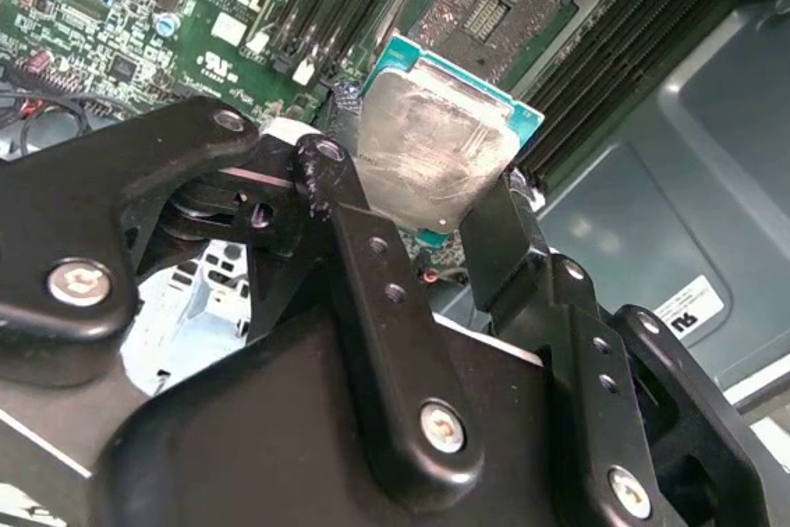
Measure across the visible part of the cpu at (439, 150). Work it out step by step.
True span: about 4.1 cm
Edge pixels: (361, 105), (493, 181)
Span in pixels = sqrt((493 - 361)^2 + (181 - 105)^2) = 152 px
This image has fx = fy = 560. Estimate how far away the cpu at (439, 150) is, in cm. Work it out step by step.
Depth = focal length * true span / span in pixels = 560 * 4.1 / 152 = 15.1 cm
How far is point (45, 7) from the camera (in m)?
0.248
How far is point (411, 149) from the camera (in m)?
0.144
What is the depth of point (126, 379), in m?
0.062
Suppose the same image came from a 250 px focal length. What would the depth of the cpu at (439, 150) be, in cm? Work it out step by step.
Depth = focal length * true span / span in pixels = 250 * 4.1 / 152 = 6.7 cm
